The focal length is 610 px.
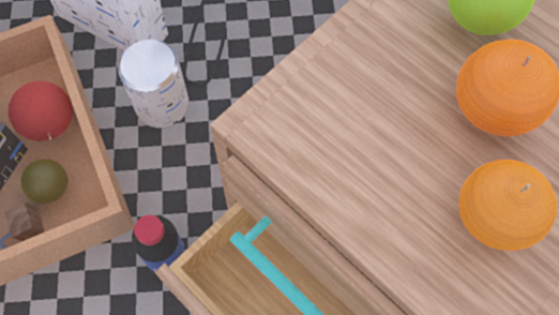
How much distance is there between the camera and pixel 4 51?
799 mm

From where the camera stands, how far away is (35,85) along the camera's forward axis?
2.459 ft

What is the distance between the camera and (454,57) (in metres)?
0.511

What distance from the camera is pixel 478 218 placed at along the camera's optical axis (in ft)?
1.359

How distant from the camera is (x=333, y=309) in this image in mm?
614

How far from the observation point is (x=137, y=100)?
29.28 inches

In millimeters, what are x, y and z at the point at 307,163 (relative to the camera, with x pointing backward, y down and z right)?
(-473, 4, 22)

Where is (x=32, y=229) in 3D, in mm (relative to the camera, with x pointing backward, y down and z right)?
(-724, 88, -300)

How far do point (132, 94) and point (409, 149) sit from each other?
1.278ft

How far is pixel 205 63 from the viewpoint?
85.4 cm

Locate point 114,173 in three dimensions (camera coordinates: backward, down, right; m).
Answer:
(-0.780, 0.020, -0.216)

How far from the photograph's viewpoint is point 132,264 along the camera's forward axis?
2.439 ft

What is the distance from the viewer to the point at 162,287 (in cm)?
73.3
